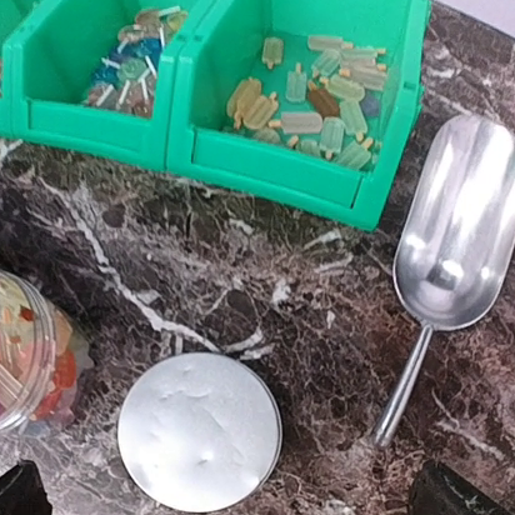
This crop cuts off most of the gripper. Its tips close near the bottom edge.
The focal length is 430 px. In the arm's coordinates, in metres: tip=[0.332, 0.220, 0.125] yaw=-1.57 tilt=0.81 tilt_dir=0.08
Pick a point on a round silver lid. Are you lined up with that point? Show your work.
Round silver lid: at (198, 435)
Going straight down, the gripper lands at: (246, 460)
Gap right in the picture ~ -0.024 m
Gap up in the picture ~ 0.012 m
Picture right, in the arm's axes = (cos(yaw), sin(yaw)) = (cos(-1.57), sin(-1.57)) = (0.001, -1.000)
Picture up, in the arm's axes = (-sin(yaw), cos(yaw)) = (1.000, 0.001)
Move = gap right * picture right + gap up * picture up = -0.024 * (0.001, -1.000) + 0.012 * (1.000, 0.001) = (0.012, 0.024) m
Goal = tip + move = (0.332, 0.220) + (0.012, 0.024) = (0.344, 0.244) m
Distance to move = sqrt(0.012**2 + 0.024**2) = 0.027 m
Lined up (within 0.02 m)? 0.027 >= 0.02, so no
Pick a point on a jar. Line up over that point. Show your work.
Jar: at (1, 358)
Going straight down, the gripper lands at: (246, 460)
Gap right in the picture ~ -0.118 m
Gap up in the picture ~ 0.044 m
Picture right, in the arm's axes = (cos(yaw), sin(yaw)) = (cos(-1.57), sin(-1.57)) = (0.001, -1.000)
Picture up, in the arm's axes = (-sin(yaw), cos(yaw)) = (1.000, 0.001)
Move = gap right * picture right + gap up * picture up = -0.118 * (0.001, -1.000) + 0.044 * (1.000, 0.001) = (0.044, 0.118) m
Goal = tip + move = (0.332, 0.220) + (0.044, 0.118) = (0.376, 0.338) m
Distance to move = sqrt(0.044**2 + 0.118**2) = 0.126 m
Lined up to begin with (within 0.02 m)? 0.126 >= 0.02, so no
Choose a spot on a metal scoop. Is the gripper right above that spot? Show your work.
Metal scoop: at (461, 226)
Going straight down, the gripper lands at: (246, 460)
Gap right in the picture ~ 0.110 m
Gap up in the picture ~ 0.104 m
Picture right, in the arm's axes = (cos(yaw), sin(yaw)) = (cos(-1.57), sin(-1.57)) = (0.001, -1.000)
Picture up, in the arm's axes = (-sin(yaw), cos(yaw)) = (1.000, 0.001)
Move = gap right * picture right + gap up * picture up = 0.110 * (0.001, -1.000) + 0.104 * (1.000, 0.001) = (0.104, -0.110) m
Goal = tip + move = (0.332, 0.220) + (0.104, -0.110) = (0.436, 0.110) m
Distance to move = sqrt(0.104**2 + (-0.110)**2) = 0.151 m
Lined up (within 0.02 m)? 0.151 >= 0.02, so no
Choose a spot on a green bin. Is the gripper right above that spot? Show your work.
Green bin: at (373, 10)
Going straight down, the gripper lands at: (246, 460)
Gap right in the picture ~ 0.099 m
Gap up in the picture ~ 0.283 m
Picture right, in the arm's axes = (cos(yaw), sin(yaw)) = (cos(-1.57), sin(-1.57)) = (0.001, -1.000)
Picture up, in the arm's axes = (-sin(yaw), cos(yaw)) = (1.000, 0.001)
Move = gap right * picture right + gap up * picture up = 0.099 * (0.001, -1.000) + 0.283 * (1.000, 0.001) = (0.283, -0.099) m
Goal = tip + move = (0.332, 0.220) + (0.283, -0.099) = (0.615, 0.121) m
Distance to move = sqrt(0.283**2 + (-0.099)**2) = 0.300 m
Lined up (within 0.02 m)? 0.300 >= 0.02, so no
